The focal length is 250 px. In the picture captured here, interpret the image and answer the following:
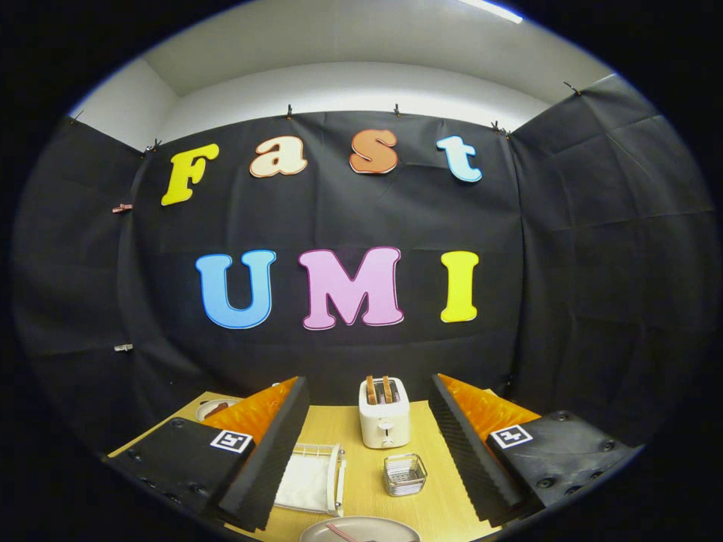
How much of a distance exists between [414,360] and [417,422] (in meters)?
0.283

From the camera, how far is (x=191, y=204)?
0.807m

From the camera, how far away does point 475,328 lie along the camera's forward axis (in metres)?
0.867

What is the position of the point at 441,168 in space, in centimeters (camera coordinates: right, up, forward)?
(32.6, 49.3, 90.3)

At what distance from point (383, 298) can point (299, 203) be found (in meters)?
0.490

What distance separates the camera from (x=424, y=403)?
710 millimetres

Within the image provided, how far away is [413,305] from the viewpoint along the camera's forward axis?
852 mm

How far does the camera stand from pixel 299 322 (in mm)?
816

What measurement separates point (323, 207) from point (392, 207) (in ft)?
0.819

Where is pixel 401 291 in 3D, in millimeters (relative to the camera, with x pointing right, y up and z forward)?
(140, -82, 851)

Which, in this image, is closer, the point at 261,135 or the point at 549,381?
the point at 549,381

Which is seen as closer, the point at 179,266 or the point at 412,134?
the point at 179,266

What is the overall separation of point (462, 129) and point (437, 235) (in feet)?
2.239

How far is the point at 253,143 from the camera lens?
33.50 inches

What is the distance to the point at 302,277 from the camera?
823 mm

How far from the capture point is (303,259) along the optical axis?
827 millimetres
